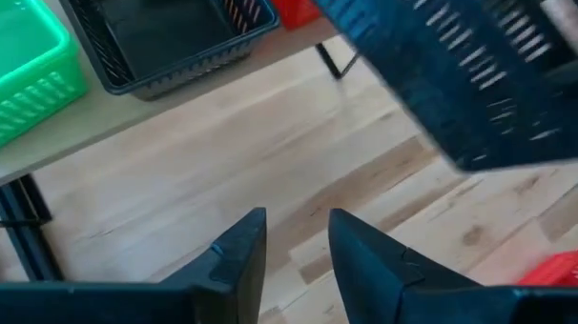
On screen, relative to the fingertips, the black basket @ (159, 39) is higher.
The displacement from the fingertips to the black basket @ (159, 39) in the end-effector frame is 9.9 cm left, 6.9 cm up and 15.8 cm forward.
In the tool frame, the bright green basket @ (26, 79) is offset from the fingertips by 13.7 cm left, 4.5 cm up and 6.5 cm forward.
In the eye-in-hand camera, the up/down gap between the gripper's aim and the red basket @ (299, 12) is 8.6 cm up.
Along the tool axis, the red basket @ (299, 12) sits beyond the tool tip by 14.9 cm.
